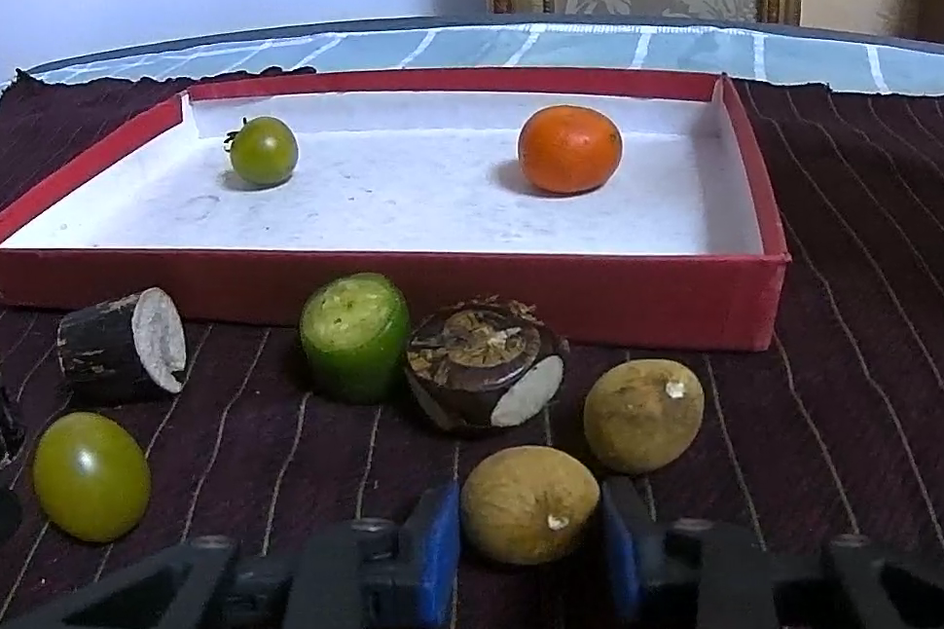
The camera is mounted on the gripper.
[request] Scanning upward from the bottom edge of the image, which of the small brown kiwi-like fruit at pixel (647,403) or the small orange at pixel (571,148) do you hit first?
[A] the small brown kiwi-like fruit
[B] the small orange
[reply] [A] the small brown kiwi-like fruit
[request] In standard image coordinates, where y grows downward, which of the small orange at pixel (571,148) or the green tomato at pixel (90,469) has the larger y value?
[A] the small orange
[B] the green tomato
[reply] [B] the green tomato
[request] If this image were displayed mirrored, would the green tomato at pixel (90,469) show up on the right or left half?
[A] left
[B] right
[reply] [B] right
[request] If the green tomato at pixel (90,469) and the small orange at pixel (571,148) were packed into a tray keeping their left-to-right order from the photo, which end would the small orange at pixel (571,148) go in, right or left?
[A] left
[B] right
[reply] [B] right
